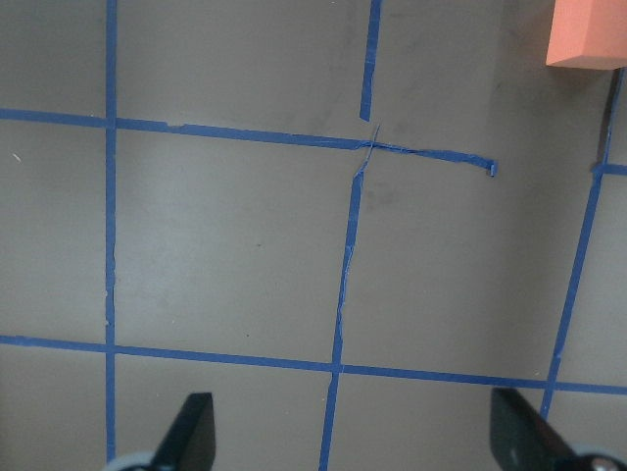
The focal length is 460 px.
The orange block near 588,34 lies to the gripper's right.
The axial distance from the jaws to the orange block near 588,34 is 24 cm.
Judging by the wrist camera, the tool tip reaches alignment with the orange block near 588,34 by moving up.
